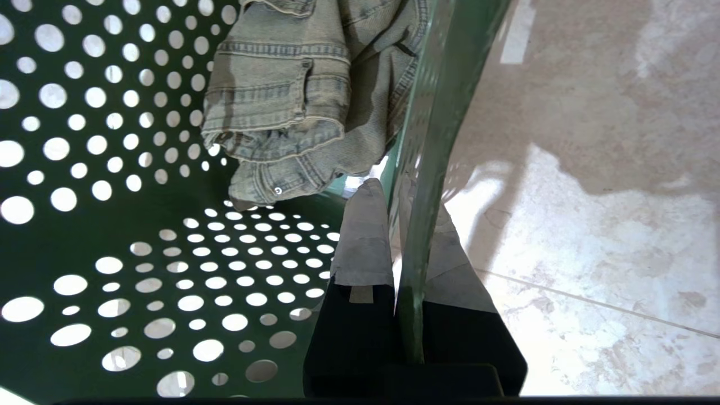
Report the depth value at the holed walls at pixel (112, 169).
~276 mm
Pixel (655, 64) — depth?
~323 mm
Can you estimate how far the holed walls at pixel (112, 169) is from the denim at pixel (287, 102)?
~149 mm
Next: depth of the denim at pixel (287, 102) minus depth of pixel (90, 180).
~56 mm
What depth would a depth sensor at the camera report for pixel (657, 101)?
~330 mm
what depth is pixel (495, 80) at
~367 mm
